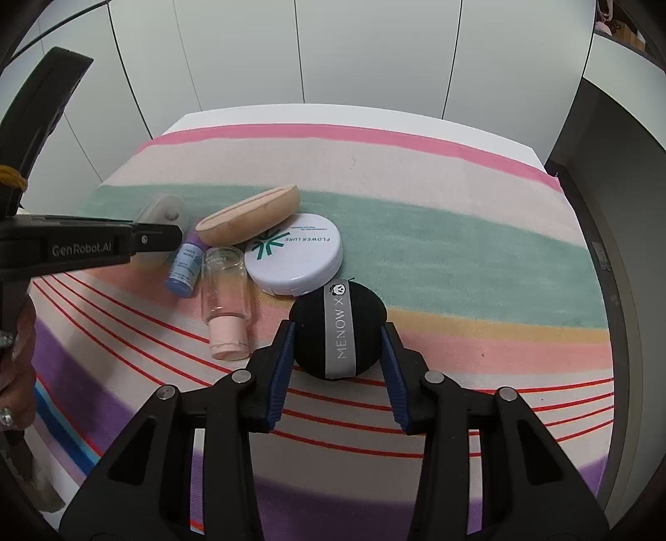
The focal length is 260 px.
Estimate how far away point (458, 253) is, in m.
0.160
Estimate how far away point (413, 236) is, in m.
0.168
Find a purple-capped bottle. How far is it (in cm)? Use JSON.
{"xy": [185, 266], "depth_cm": 14.1}
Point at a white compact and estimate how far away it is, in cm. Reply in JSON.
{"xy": [296, 254], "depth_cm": 13.4}
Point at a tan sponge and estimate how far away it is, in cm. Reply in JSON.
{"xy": [250, 221], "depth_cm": 13.3}
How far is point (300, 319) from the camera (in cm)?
12.1
